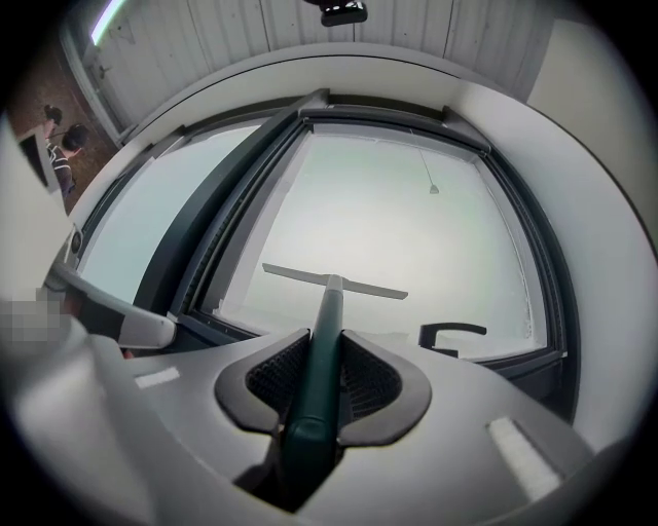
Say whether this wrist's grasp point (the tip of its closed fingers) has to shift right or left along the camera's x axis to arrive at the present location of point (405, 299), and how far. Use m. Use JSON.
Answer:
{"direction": "right", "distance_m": 0.147}

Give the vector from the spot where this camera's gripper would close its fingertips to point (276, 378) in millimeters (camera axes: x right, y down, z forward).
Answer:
(-17, 4, -46)

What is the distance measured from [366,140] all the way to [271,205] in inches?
18.79

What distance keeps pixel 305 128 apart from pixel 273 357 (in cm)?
71.1

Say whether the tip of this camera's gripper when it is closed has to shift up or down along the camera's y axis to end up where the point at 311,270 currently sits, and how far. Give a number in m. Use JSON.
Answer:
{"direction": "up", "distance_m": 0.029}

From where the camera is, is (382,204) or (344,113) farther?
(344,113)

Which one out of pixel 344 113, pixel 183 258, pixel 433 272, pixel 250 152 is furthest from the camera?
pixel 344 113

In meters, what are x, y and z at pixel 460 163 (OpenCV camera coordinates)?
(0.546, -0.388, 0.466)

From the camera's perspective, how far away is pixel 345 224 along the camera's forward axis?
337 mm

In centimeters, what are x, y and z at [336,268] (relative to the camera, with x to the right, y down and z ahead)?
(1.7, 2.0, 29.0)

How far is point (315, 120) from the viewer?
0.48m

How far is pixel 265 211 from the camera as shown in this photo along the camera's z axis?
36.6cm

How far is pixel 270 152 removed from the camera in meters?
0.35

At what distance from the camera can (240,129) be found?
0.69 m

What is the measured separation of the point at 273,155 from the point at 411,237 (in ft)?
1.34

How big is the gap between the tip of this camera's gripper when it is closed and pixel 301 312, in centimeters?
16.0

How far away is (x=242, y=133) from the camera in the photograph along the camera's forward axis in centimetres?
64.9

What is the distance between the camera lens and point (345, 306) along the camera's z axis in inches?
10.13

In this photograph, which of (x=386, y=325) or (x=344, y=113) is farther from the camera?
(x=344, y=113)

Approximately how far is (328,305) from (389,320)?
0.17 m

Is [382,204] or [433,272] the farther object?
[382,204]

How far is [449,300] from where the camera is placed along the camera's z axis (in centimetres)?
24.9

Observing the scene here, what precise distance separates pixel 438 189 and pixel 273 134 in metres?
0.53

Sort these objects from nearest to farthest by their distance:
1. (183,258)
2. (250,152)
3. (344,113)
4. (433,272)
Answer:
(183,258), (433,272), (250,152), (344,113)

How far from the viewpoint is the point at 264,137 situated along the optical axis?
1.174ft

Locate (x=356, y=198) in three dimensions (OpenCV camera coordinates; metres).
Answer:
(0.071, -0.149, 0.373)

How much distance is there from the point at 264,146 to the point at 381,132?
1.458ft
